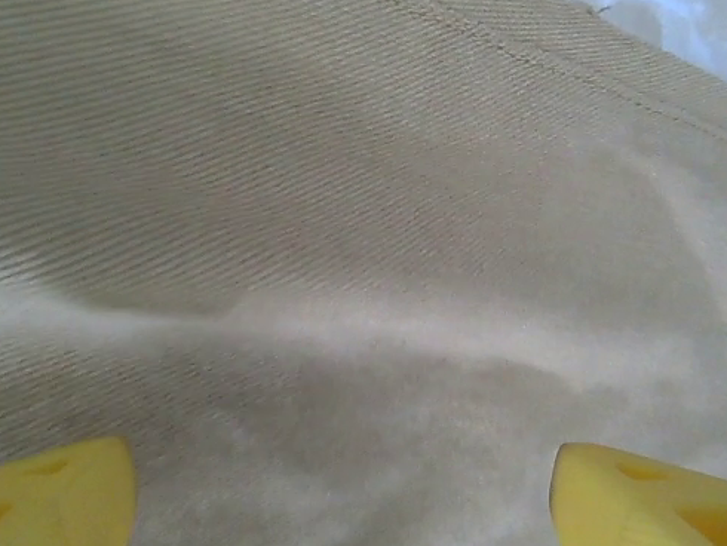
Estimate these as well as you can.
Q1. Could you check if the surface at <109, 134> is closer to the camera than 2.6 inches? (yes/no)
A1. no

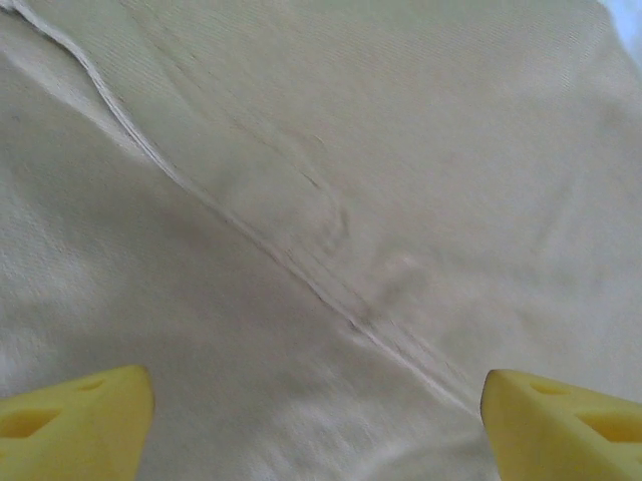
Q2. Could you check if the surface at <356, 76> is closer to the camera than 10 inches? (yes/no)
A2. yes

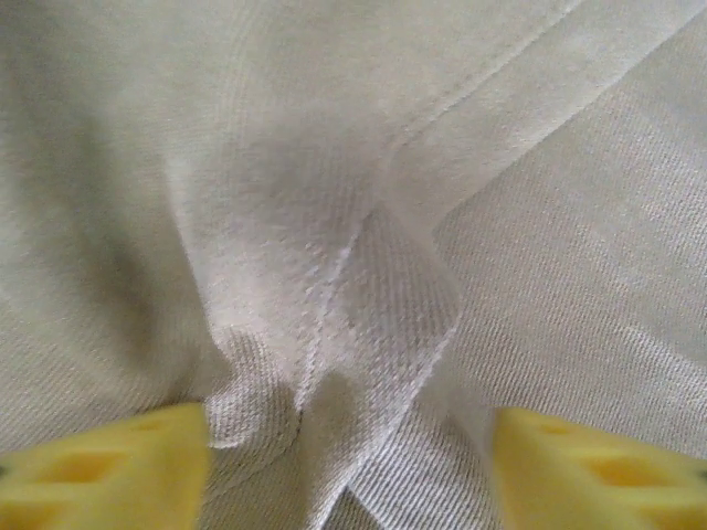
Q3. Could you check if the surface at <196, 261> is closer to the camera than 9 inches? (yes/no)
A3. yes

